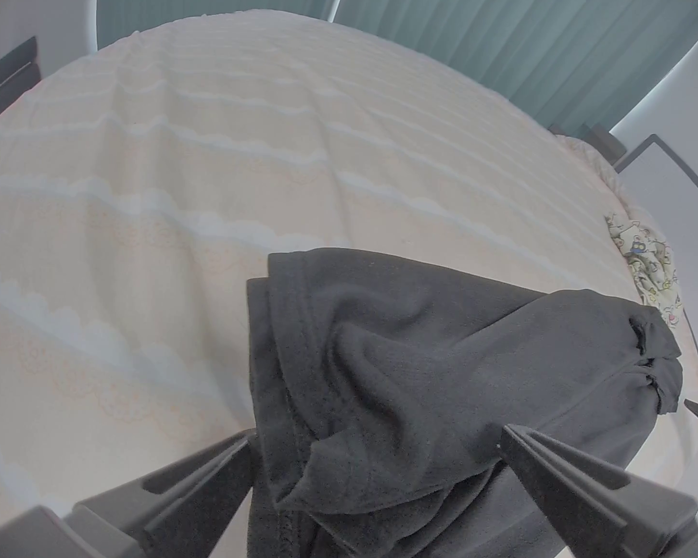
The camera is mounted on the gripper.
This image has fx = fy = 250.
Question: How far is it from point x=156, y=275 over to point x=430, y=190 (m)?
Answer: About 0.198 meters.

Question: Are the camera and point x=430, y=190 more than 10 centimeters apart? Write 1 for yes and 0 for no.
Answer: 1

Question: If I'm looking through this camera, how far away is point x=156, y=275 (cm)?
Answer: About 10.3 centimeters.

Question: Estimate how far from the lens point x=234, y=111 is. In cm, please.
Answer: About 19.0 centimeters.

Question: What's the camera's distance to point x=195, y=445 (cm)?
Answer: About 7.3 centimeters.

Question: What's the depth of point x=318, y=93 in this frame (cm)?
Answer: About 25.1 centimeters.

